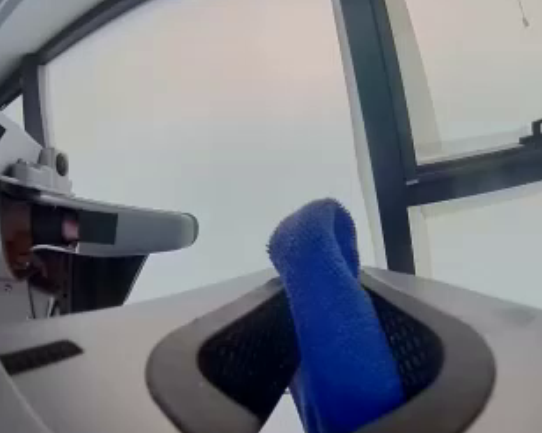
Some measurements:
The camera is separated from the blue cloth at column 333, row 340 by 77 mm.
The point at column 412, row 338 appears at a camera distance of 72 mm.
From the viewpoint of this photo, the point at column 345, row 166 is 723 mm away.
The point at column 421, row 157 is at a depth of 657 mm.
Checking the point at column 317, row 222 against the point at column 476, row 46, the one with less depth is the point at column 317, row 222.
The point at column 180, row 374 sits 58 mm from the camera.
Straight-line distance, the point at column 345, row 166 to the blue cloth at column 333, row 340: 696 mm.
